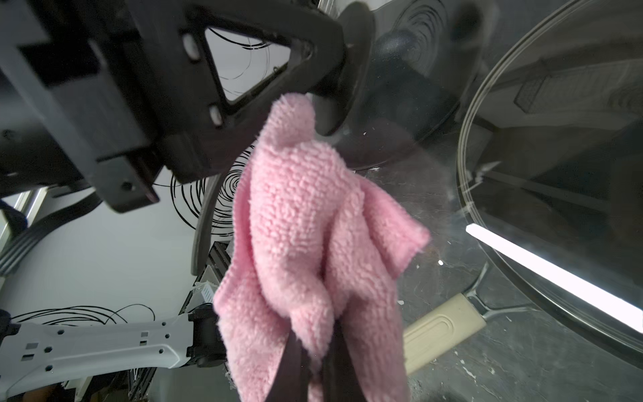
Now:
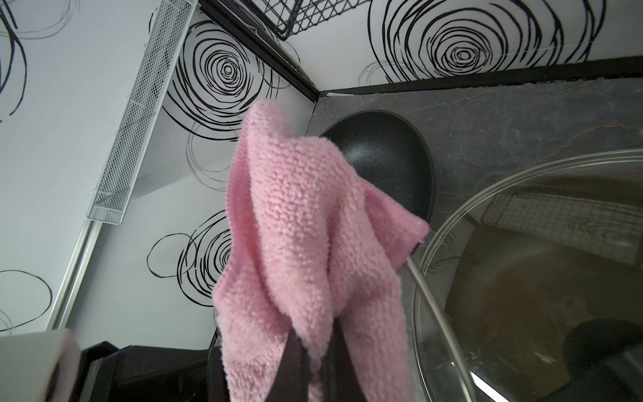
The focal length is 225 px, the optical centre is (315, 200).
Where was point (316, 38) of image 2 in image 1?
out of view
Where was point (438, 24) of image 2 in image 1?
out of view
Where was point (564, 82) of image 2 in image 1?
out of view
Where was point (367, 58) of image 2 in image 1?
out of view
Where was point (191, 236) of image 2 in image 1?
hidden
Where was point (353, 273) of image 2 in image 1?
moved
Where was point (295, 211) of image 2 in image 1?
moved
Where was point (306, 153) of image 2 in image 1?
moved
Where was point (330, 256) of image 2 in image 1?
moved
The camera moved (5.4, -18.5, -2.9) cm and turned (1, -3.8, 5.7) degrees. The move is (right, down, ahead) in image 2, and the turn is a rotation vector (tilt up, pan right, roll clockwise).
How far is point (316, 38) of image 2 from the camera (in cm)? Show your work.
Same point in image 1: out of view, so can't triangulate
Estimated depth ≈ 52.2 cm
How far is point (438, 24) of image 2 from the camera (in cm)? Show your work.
Same point in image 1: out of view, so can't triangulate
Estimated depth ≈ 35.8 cm
